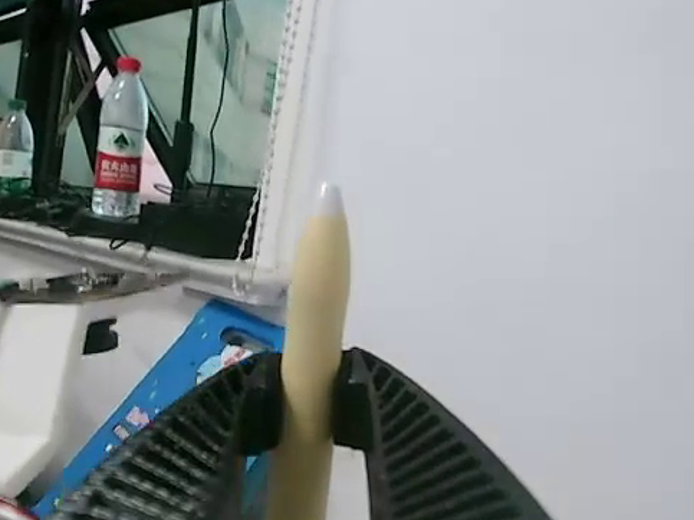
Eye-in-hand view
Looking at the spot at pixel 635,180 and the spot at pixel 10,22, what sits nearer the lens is the spot at pixel 635,180.
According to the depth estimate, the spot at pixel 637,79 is 41.1 centimeters from the camera.
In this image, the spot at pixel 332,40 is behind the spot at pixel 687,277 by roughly 19.9 centimeters.
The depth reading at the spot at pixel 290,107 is 60.5 centimeters.
